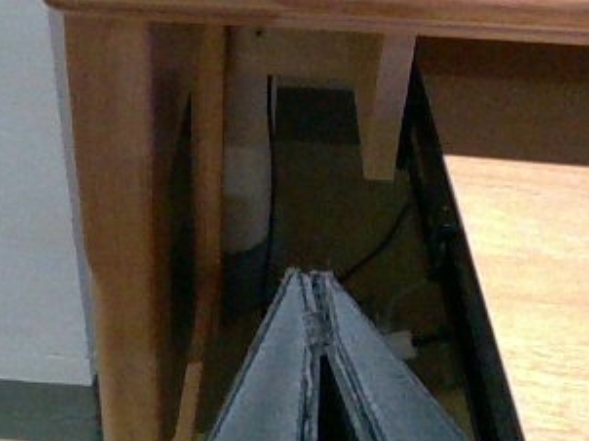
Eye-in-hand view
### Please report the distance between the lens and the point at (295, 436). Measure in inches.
About 2.9in

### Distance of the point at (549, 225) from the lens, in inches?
About 12.1in

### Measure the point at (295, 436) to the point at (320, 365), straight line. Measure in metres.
About 0.012m

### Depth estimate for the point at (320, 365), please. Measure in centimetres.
About 8.4cm

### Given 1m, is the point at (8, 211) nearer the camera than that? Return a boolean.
True

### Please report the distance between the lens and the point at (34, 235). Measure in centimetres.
About 77.1cm

